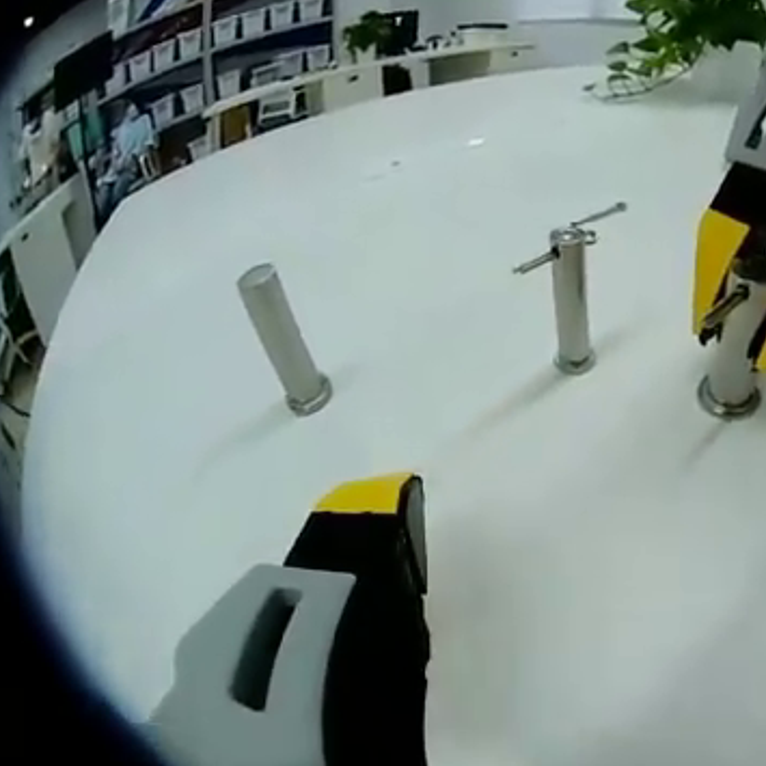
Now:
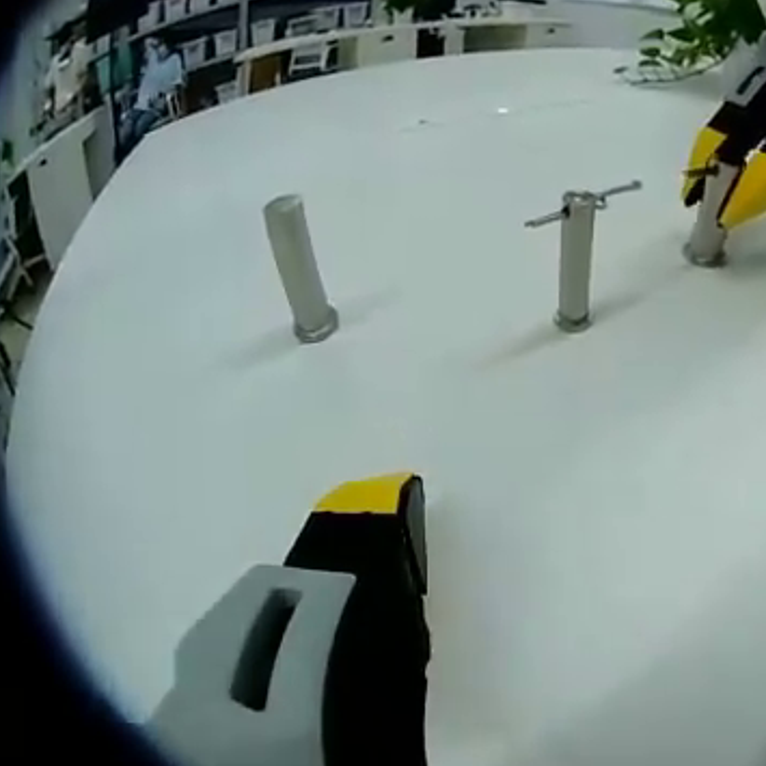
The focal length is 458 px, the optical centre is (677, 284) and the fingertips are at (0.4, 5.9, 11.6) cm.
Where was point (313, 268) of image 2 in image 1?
[297, 337]
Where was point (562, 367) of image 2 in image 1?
[564, 414]
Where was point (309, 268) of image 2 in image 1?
[293, 338]
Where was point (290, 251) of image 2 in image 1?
[270, 322]
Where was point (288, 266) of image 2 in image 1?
[270, 338]
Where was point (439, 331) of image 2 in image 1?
[435, 389]
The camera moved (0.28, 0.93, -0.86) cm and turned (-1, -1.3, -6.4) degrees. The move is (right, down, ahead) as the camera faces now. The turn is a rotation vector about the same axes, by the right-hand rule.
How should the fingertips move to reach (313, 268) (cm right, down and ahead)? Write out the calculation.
Same point in image 1: (297, 337)
Lens distortion: too large to triangulate
Depth ≈ 15.4 cm
Right of the camera ≈ -16.0 cm
Down from the camera ≈ -0.7 cm
From the fingertips = (right, down, depth) − fingertips = (-16.0, -0.7, 15.4) − (0.4, 5.9, 11.6) = (-16.4, -6.6, 3.8) cm
Between the fingers? no
